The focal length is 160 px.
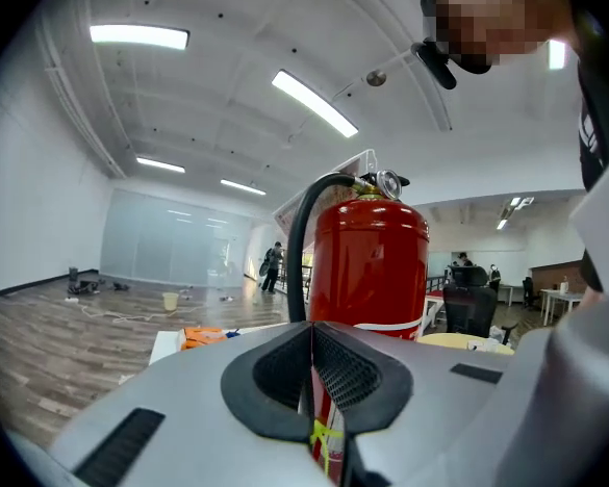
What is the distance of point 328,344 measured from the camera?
0.278ft

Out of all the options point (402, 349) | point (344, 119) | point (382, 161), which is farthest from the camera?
point (382, 161)

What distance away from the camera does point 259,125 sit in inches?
109.88

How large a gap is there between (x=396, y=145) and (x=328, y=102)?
72.68 inches

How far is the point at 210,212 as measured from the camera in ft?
14.536

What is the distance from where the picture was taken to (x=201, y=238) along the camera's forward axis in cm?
416.9

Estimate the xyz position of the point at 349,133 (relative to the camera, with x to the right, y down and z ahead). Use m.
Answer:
(0.584, -1.471, 1.806)

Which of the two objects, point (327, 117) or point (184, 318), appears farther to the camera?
point (184, 318)

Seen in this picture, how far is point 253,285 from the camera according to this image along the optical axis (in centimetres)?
498.9

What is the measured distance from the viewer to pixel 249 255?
5198mm

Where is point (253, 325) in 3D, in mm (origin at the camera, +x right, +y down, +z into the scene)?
(-839, 1330, 2343)

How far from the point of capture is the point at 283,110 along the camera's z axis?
241.2 centimetres

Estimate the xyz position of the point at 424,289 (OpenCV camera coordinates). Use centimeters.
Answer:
(11.4, 4.4, 12.4)

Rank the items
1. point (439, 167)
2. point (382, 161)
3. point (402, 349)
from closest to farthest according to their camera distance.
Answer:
point (402, 349) → point (439, 167) → point (382, 161)

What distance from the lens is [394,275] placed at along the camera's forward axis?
117mm

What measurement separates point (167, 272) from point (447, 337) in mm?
5286

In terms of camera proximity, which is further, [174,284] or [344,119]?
[174,284]

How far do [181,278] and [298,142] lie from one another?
14.934ft

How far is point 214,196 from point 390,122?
5.008m

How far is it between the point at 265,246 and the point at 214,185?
263.5 cm

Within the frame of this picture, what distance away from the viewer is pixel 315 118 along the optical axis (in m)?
2.490

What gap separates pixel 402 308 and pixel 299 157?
423.1 centimetres
